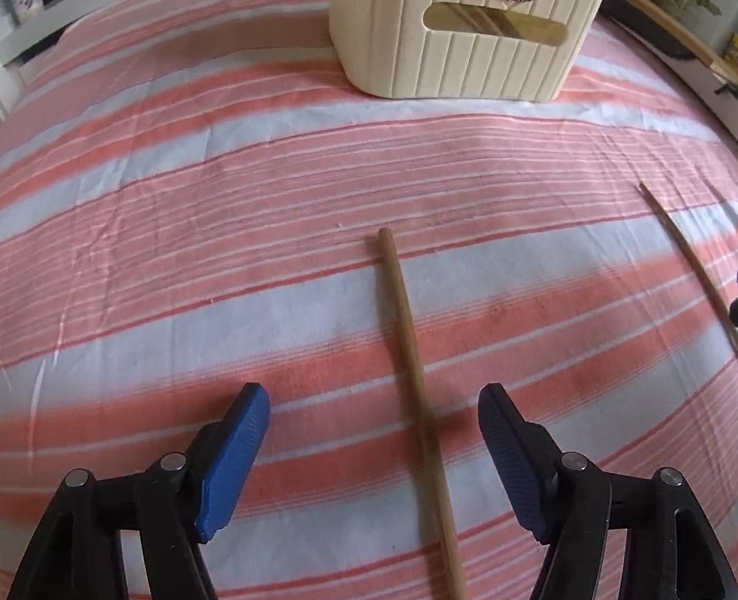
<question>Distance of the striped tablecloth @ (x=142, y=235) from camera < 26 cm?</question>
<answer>yes</answer>
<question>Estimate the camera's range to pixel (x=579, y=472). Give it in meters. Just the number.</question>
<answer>0.067</answer>
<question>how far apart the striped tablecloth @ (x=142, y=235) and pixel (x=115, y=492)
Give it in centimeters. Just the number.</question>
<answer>11.8</answer>
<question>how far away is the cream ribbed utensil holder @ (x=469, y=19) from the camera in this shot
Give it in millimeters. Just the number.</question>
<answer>143</answer>
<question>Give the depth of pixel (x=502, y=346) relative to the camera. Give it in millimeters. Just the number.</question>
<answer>132</answer>
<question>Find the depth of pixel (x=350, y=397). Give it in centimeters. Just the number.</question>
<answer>12.1</answer>
